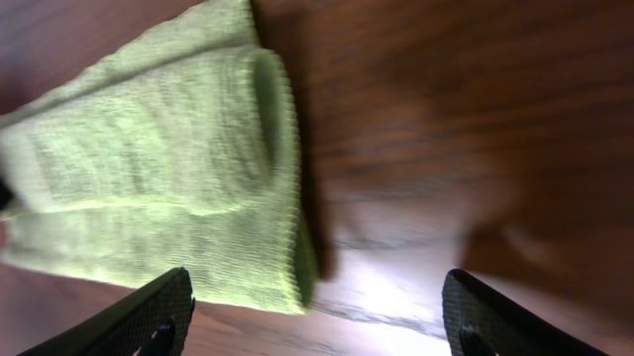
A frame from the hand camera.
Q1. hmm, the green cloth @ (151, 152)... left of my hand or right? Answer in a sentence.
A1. With respect to the fingers, the green cloth is located on the left.

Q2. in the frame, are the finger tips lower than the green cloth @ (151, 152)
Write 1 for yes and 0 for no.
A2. 1.

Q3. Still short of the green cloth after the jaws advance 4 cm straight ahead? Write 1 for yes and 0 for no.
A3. 1

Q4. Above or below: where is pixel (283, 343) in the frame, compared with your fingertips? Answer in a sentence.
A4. Pixel (283, 343) appears below the fingertips in the frame.

